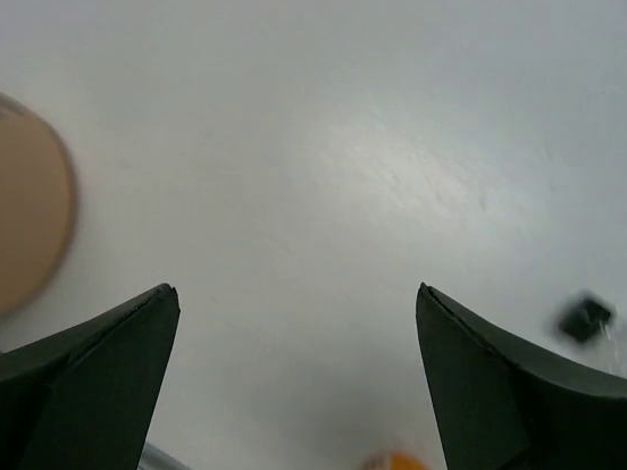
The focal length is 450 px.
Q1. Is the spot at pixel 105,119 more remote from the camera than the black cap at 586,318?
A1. Yes.

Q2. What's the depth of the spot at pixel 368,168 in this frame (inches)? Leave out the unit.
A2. 13.3

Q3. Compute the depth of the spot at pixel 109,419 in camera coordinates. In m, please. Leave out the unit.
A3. 0.100

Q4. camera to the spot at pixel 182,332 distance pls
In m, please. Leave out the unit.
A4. 0.363

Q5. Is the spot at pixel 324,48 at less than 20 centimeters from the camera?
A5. No.

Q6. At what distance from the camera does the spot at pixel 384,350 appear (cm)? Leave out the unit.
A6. 32.6

